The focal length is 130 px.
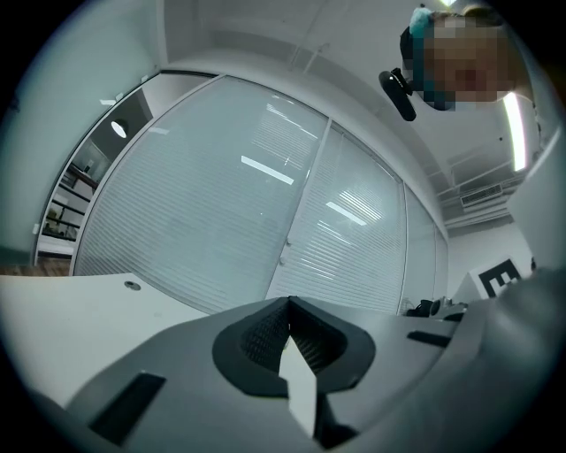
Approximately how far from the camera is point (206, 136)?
571 millimetres

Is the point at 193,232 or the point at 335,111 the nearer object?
the point at 193,232

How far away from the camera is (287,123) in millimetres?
766

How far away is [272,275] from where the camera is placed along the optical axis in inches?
22.05

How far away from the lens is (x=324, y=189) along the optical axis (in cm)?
73.3

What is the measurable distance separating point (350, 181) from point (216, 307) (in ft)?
3.399

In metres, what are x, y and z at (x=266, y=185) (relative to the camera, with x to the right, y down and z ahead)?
(-0.085, -0.207, 0.632)

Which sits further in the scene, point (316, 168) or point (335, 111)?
point (335, 111)

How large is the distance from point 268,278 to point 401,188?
60.60 inches

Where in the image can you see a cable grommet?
(131, 286)

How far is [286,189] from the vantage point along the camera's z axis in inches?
26.11

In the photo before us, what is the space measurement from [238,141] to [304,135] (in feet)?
1.456

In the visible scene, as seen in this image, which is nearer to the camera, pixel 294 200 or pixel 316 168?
pixel 294 200

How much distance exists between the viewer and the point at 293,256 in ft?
1.971

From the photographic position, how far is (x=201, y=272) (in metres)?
0.470

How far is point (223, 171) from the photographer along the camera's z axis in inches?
22.53

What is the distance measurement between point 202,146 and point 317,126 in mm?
817

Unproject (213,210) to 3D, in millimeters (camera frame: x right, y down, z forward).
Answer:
(-302, -75, 530)
